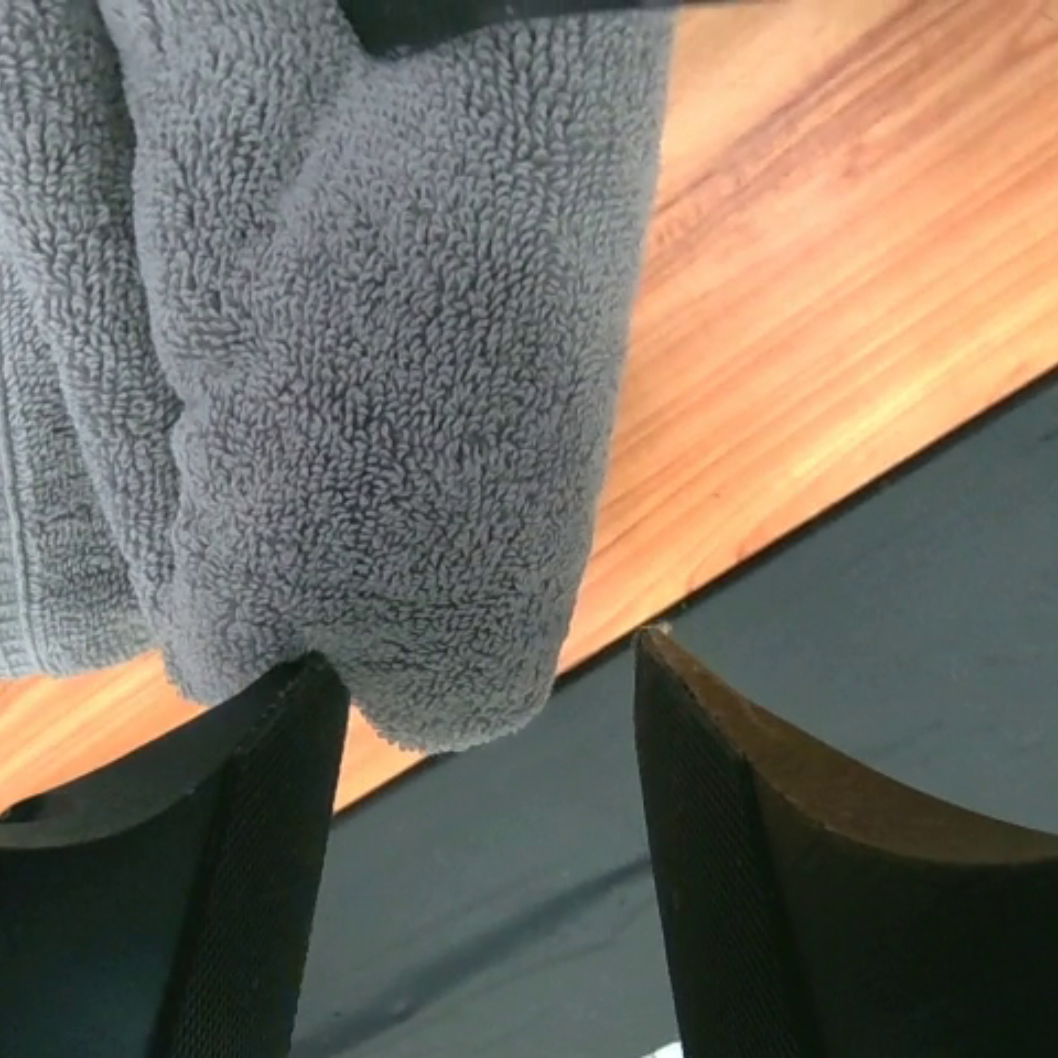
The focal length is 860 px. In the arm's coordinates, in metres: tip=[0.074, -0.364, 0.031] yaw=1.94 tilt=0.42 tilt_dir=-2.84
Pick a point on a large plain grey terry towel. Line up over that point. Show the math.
Large plain grey terry towel: pixel (203, 325)
Spot straight below the gripper: (488, 653)
Offset right in the image ≈ -0.036 m
Offset up in the image ≈ 0.060 m
Image right, in the arm's axes = (cos(yaw), sin(yaw)) = (cos(1.94), sin(1.94)) = (-0.361, 0.933)
Image up, in the arm's axes = (-sin(yaw), cos(yaw)) = (-0.933, -0.361)
Move = offset right × image right + offset up × image up = -0.036 × (-0.361, 0.933) + 0.060 × (-0.933, -0.361) = (-0.043, -0.055) m
Goal = tip + move = (0.074, -0.364) + (-0.043, -0.055) = (0.031, -0.419) m
Distance to move = √((-0.043)² + (-0.055)²) = 0.070 m
Lined up to begin with (within 0.02 m)? 0.070 ≥ 0.02, so no
